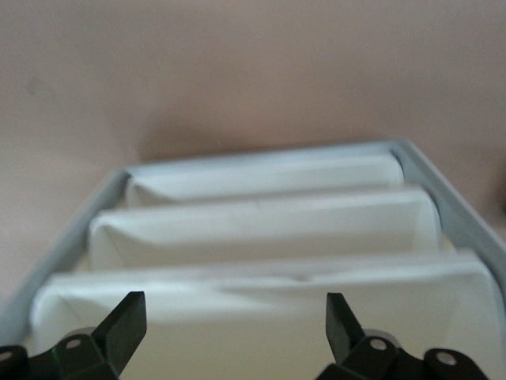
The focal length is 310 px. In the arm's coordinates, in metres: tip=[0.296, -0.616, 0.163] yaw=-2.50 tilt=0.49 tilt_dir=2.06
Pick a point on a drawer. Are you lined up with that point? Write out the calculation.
Drawer: at (260, 298)
Where the gripper would land: (239, 289)
Offset right in the image ≈ 0.012 m
Offset up in the image ≈ -0.007 m
Image right, in the arm's axes = (cos(yaw), sin(yaw)) = (cos(-2.50), sin(-2.50)) = (-0.801, -0.598)
Image up, in the arm's axes = (-sin(yaw), cos(yaw)) = (0.598, -0.801)
Move = offset right × image right + offset up × image up = 0.012 × (-0.801, -0.598) + (-0.007) × (0.598, -0.801) = (-0.014, -0.002) m
Goal = tip + move = (0.296, -0.616) + (-0.014, -0.002) = (0.282, -0.618) m
Distance to move = √((-0.014)² + (-0.002)²) = 0.014 m
Lined up (within 0.02 m)? 0.014 < 0.02, so yes
